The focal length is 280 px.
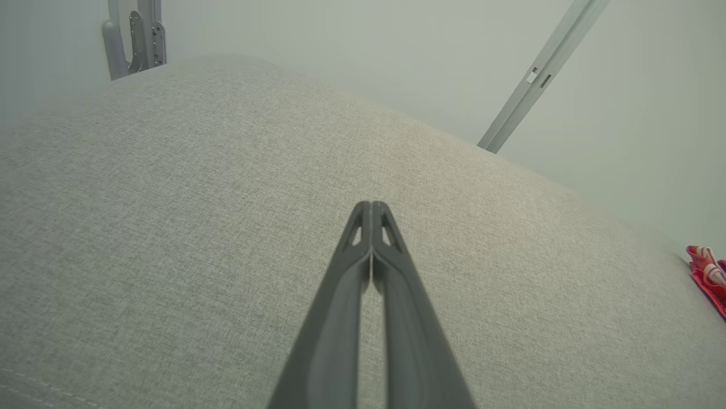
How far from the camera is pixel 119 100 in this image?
0.858 ft

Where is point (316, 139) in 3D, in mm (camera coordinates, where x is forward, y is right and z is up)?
(305, -50, 62)

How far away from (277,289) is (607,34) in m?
0.876

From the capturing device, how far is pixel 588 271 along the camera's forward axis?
0.969 feet

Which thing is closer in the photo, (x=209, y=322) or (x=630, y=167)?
(x=209, y=322)

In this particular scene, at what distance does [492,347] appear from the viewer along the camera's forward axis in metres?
0.200

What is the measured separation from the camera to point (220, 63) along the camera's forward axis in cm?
40.1

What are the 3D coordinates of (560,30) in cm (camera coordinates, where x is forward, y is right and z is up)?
(61.9, 46.2, 38.4)

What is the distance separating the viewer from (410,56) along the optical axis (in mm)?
698

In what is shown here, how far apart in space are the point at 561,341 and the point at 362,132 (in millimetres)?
292

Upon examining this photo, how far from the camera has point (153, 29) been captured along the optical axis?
2.394 ft

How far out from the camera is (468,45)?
2.181 feet

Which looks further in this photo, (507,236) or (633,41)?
(633,41)

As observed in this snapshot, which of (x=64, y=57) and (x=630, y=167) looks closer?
(x=64, y=57)

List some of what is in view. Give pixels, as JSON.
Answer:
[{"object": "garment", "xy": [708, 278]}]

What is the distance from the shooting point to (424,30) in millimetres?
660

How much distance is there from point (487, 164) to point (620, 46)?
0.552 meters

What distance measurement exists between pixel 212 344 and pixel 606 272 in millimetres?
397
